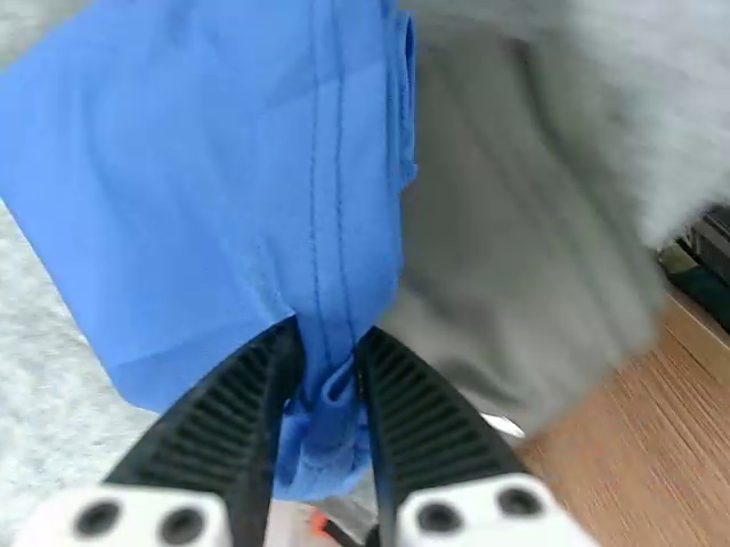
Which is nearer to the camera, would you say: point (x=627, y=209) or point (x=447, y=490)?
point (x=447, y=490)

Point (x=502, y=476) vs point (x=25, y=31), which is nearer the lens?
point (x=502, y=476)

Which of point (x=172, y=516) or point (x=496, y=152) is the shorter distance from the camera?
point (x=172, y=516)

